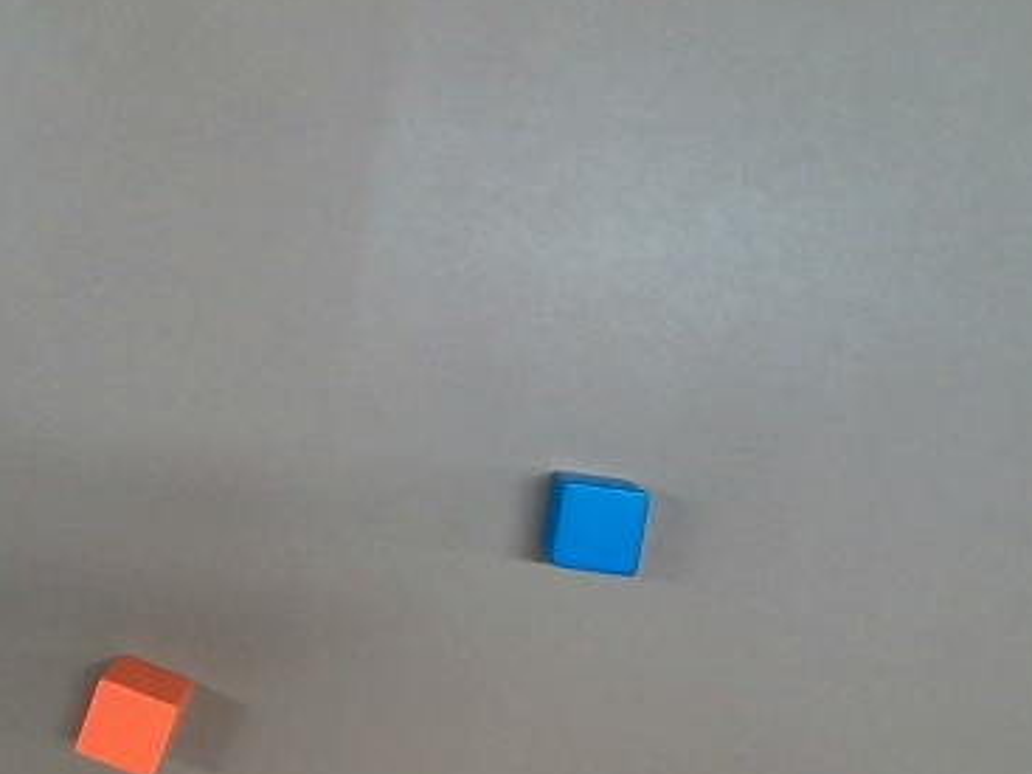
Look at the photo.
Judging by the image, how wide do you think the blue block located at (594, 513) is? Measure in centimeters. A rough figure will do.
Around 5 cm.
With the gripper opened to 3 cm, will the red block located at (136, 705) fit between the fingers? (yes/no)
No.
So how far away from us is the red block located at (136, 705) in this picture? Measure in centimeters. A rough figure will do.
Around 64 cm.
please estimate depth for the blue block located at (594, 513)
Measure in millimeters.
Around 614 mm.
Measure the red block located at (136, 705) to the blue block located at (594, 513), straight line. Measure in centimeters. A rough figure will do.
Around 29 cm.
